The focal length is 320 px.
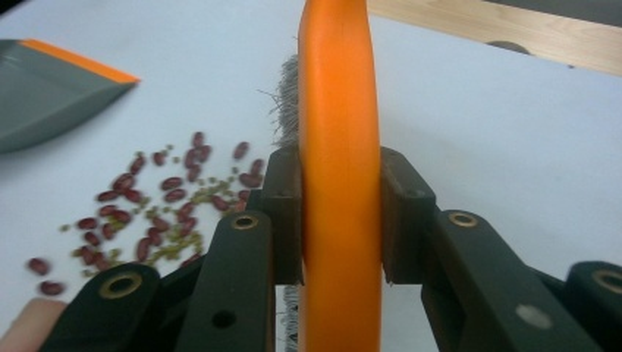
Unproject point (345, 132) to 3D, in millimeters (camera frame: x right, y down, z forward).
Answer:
(8, -10, 75)

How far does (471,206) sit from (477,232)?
154mm

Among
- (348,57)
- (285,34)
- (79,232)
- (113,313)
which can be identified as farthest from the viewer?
(285,34)

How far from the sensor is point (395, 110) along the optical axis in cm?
25.4

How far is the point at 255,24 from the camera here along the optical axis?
33.6 cm

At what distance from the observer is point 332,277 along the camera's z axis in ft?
0.262

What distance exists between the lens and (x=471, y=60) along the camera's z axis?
0.905ft

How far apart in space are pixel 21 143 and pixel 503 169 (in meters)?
0.369

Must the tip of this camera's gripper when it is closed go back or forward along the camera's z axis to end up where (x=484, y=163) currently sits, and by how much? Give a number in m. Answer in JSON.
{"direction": "forward", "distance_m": 0.108}

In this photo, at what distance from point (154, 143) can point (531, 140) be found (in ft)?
0.945

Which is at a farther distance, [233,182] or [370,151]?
[233,182]

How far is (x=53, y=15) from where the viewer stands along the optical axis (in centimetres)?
38.3

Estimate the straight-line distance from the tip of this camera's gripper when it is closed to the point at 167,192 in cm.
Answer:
16.3

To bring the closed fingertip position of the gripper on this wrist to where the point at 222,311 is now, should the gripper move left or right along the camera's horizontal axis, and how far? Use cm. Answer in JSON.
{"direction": "left", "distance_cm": 2.2}

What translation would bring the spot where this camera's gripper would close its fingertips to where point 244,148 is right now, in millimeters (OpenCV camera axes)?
(-60, -27, 135)

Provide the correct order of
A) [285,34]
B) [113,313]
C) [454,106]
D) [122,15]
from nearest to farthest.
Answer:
[113,313]
[454,106]
[285,34]
[122,15]

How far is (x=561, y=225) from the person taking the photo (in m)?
0.193

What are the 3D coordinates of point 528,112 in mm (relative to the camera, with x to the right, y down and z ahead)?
(166, -48, 241)

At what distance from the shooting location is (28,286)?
20.5 cm

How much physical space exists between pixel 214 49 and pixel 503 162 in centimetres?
27.6

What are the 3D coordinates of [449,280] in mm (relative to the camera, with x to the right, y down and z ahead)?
(27, 21, 62)

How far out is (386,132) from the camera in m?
0.243

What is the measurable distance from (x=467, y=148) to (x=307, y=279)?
0.625 feet

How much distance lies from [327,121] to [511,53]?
28.1 cm

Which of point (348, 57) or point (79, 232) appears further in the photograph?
point (79, 232)

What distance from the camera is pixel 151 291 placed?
0.057m

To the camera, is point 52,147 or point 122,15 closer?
point 52,147
